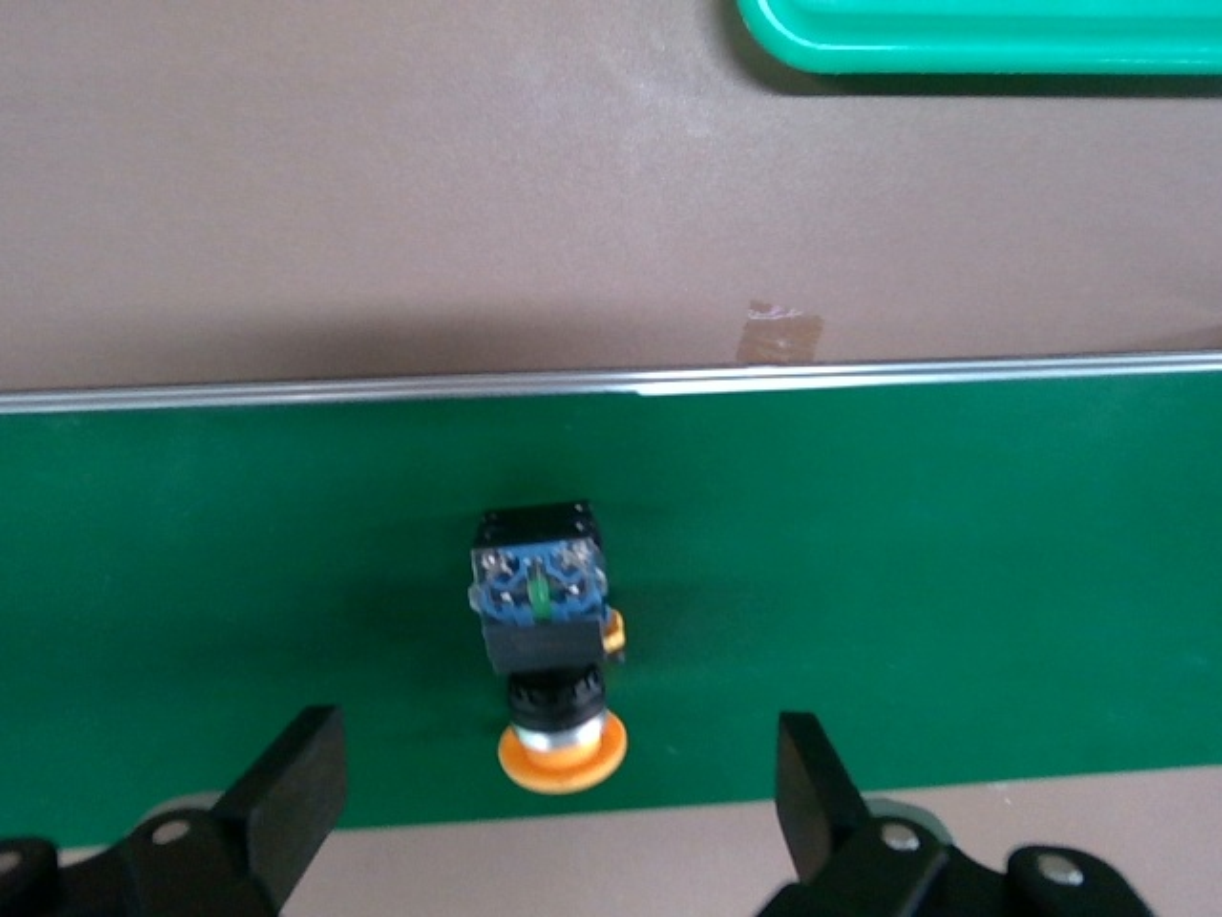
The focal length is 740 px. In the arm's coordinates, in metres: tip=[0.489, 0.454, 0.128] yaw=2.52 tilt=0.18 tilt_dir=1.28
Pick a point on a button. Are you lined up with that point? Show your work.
Button: at (550, 650)
Going straight down, the gripper lands at: (566, 657)
Gap right in the picture: about -0.004 m
Gap up in the picture: about 0.002 m
Picture right, in the arm's axes = (cos(yaw), sin(yaw)) = (cos(2.52), sin(2.52)) = (-0.813, 0.582)
Picture up, in the arm's axes = (-sin(yaw), cos(yaw)) = (-0.582, -0.813)
Move = gap right * picture right + gap up * picture up = -0.004 * (-0.813, 0.582) + 0.002 * (-0.582, -0.813) = (0.002, -0.004) m
New position = tip + move = (0.489, 0.454) + (0.002, -0.004) = (0.491, 0.450) m
Length of the move = sqrt(0.002^2 + (-0.004)^2) = 0.004 m
Lined up (within 0.02 m)? 0.004 < 0.02, so yes
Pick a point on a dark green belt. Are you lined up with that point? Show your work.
Dark green belt: at (955, 572)
Going straight down, the gripper lands at: (566, 657)
Gap right in the picture: about 0.123 m
Gap up in the picture: about 0.004 m
Picture right, in the arm's axes = (cos(yaw), sin(yaw)) = (cos(2.52), sin(2.52)) = (-0.813, 0.582)
Picture up, in the arm's axes = (-sin(yaw), cos(yaw)) = (-0.582, -0.813)
Move = gap right * picture right + gap up * picture up = 0.123 * (-0.813, 0.582) + 0.004 * (-0.582, -0.813) = (-0.102, 0.068) m
New position = tip + move = (0.489, 0.454) + (-0.102, 0.068) = (0.387, 0.522) m
Length of the move = sqrt((-0.102)^2 + 0.068^2) = 0.123 m
Lined up (within 0.02 m)? 0.123 >= 0.02, so no
